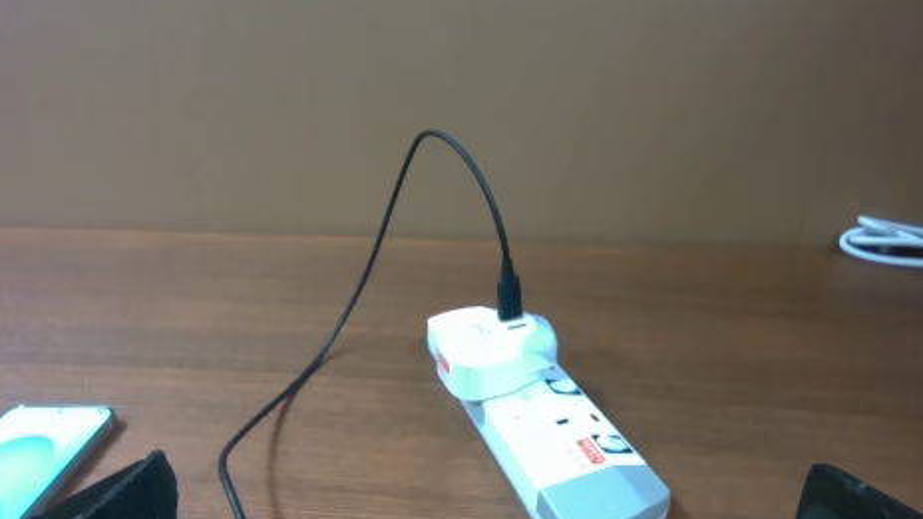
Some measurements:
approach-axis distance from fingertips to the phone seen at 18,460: 199 mm
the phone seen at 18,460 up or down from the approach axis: down
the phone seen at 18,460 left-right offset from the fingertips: left 258 mm
